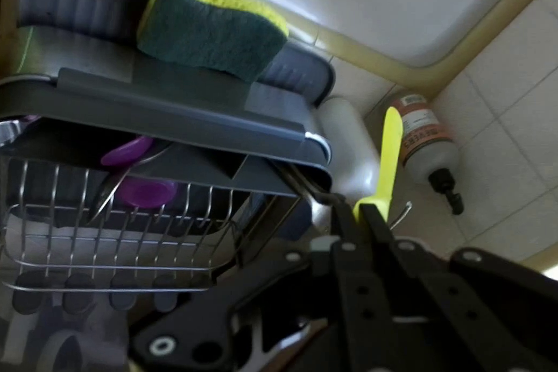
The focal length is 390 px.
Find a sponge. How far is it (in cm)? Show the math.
Position in the image: (221, 33)
Edges: (143, 14), (281, 48)
Size in the image = sqrt((281 - 143)^2 + (48 - 14)^2) = 142 px
Physical size: about 11.8 cm
Distance = focal length * physical size / size in the image = 390 * 11.8 / 142 = 32.4 cm
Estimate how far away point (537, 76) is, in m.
0.449
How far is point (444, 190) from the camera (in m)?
0.481
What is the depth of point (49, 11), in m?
0.326
